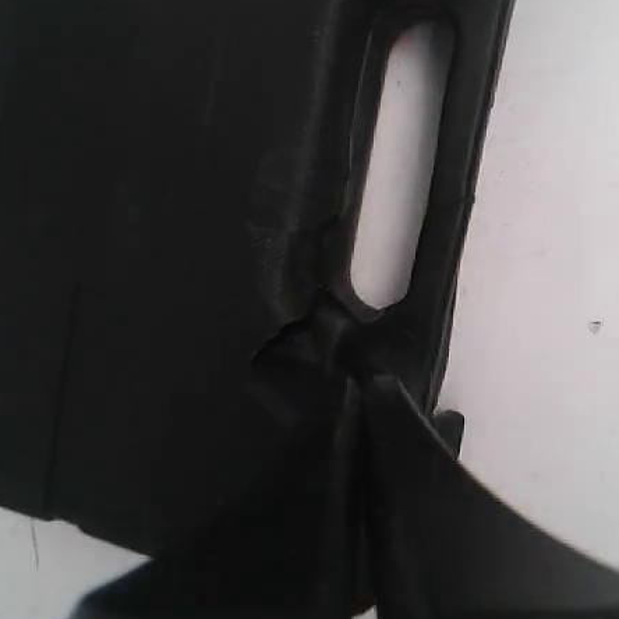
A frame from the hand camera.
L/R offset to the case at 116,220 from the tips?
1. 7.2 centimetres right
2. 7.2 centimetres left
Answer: 2. 7.2 centimetres left
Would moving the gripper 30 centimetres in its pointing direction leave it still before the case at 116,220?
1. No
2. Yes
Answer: 1. No
